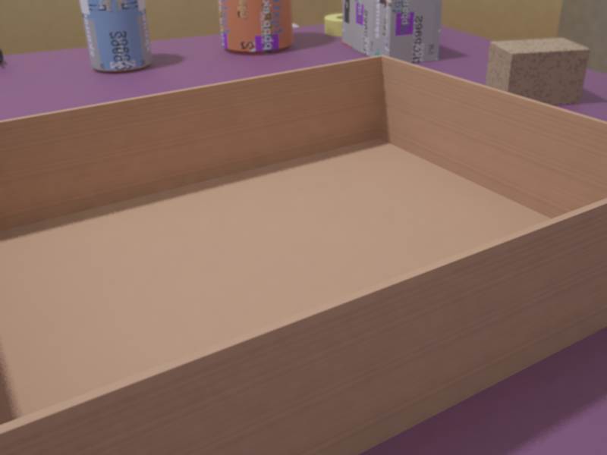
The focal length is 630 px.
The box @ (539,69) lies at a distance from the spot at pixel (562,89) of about 3.1 centimetres.
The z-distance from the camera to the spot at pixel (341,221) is 35.7 centimetres.
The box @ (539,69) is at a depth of 52.9 centimetres.
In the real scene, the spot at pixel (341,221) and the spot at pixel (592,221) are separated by 15.1 centimetres, point to point.
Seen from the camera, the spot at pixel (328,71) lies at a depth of 42.9 centimetres.
